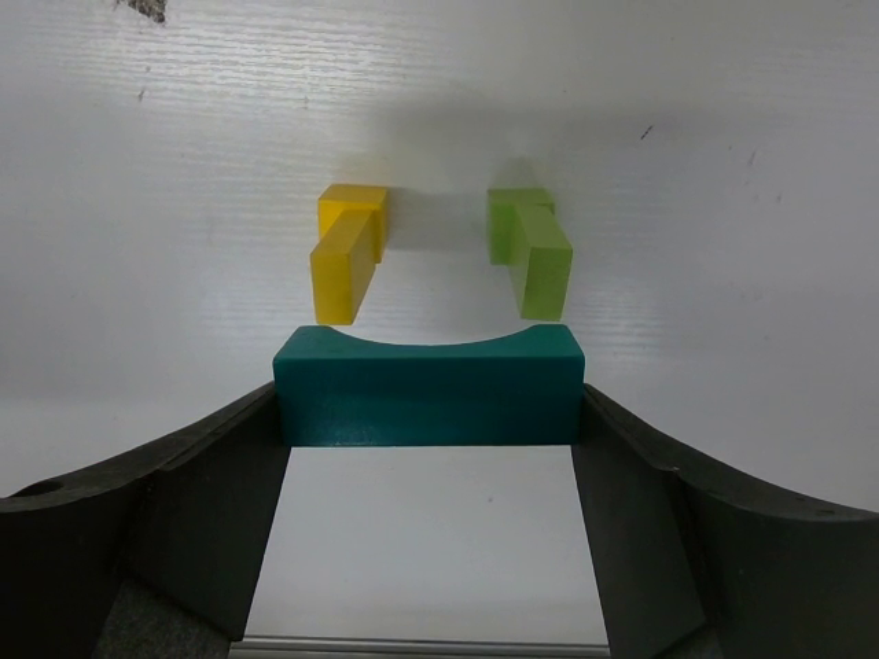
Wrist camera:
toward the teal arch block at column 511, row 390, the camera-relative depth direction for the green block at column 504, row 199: closer
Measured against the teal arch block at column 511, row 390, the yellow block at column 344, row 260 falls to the left in the image.
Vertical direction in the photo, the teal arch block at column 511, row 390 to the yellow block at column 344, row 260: up.
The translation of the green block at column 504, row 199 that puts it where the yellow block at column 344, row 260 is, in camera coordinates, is 54 mm to the left, 30 mm down and 49 mm back.
